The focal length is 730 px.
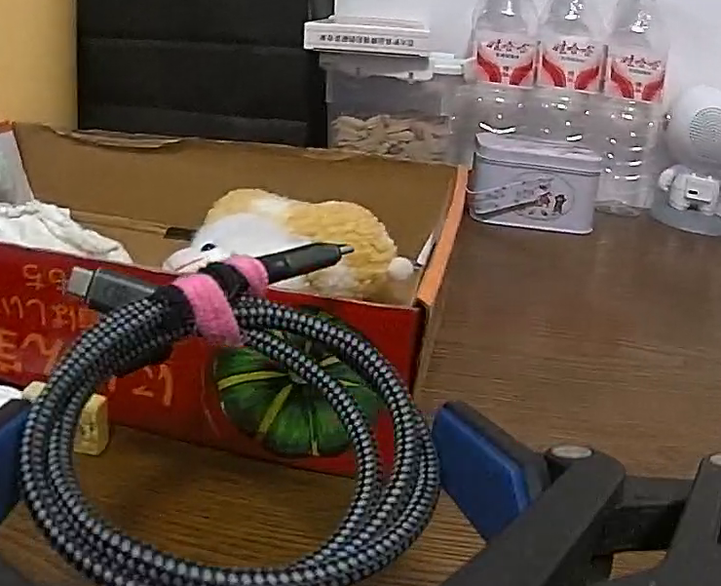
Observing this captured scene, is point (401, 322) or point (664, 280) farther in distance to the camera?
point (664, 280)

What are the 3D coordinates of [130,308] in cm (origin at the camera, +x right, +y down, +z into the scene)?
(-4.9, 0.4, 14.8)

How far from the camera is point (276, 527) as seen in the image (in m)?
0.23

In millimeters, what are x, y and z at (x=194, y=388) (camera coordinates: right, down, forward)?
(-59, 35, 254)

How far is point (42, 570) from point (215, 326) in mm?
93

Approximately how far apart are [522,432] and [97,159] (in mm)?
341

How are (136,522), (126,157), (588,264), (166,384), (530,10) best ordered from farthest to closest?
(530,10), (588,264), (126,157), (166,384), (136,522)

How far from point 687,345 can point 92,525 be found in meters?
0.37

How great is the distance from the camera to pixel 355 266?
370 mm

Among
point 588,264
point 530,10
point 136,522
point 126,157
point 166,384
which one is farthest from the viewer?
point 530,10

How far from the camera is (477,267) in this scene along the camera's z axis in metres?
0.49

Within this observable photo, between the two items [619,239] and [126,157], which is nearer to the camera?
[126,157]

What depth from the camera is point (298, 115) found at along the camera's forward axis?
59.1cm

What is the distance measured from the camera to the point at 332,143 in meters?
0.59

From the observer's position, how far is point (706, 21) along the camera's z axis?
2.040ft

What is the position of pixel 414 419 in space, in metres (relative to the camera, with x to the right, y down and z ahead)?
(0.011, 0.026, 0.147)

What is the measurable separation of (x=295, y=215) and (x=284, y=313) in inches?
8.13

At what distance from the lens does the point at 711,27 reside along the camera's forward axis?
623 mm

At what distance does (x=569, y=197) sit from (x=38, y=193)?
1.361ft

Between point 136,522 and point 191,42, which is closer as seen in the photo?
point 136,522

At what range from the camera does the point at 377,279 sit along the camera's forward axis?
0.38m

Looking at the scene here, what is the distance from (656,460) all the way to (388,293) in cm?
16.6

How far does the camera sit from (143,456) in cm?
25.5
